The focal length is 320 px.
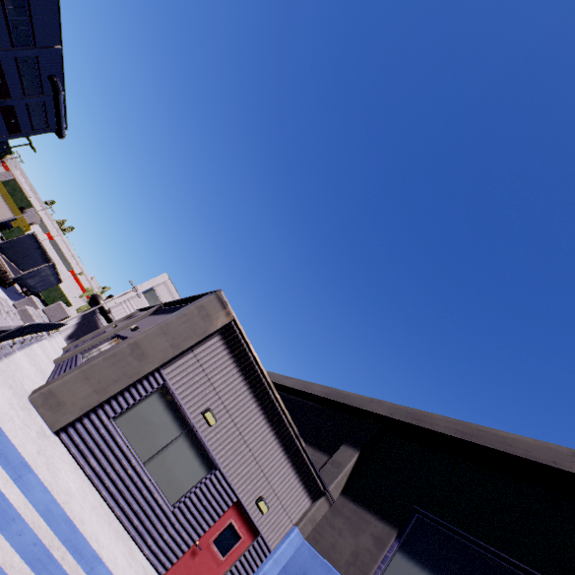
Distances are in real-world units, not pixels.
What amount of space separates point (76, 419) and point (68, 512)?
9.07ft

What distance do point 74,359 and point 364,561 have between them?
12064mm

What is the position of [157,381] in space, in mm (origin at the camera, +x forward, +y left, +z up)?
(8593, 3519, -2542)

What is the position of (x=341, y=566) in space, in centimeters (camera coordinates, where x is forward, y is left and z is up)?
(905, -156, -809)

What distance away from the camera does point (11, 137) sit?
43600 mm

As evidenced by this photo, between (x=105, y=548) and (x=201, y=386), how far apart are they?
3.97 meters

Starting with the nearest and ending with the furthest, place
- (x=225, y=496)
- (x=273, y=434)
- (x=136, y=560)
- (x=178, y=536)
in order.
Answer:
1. (x=136, y=560)
2. (x=178, y=536)
3. (x=225, y=496)
4. (x=273, y=434)

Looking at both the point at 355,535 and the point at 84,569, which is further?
the point at 355,535

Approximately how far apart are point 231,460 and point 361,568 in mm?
4683

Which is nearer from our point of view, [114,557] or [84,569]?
[84,569]

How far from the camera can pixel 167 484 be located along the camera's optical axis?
861 cm

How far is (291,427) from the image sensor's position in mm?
10579

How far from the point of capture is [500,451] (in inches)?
353

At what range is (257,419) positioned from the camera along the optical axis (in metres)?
10.1

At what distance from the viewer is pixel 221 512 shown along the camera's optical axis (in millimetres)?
9176

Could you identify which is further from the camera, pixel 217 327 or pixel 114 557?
pixel 217 327

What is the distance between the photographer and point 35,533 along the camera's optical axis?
4.59m

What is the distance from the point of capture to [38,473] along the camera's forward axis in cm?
512

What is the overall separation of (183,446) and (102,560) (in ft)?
11.6

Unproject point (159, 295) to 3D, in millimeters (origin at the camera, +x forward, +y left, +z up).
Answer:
(44217, 17803, -1165)

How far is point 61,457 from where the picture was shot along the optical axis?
6.71 m

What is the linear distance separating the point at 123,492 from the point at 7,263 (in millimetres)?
26813

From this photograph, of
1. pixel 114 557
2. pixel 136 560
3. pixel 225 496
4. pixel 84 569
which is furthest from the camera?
pixel 225 496
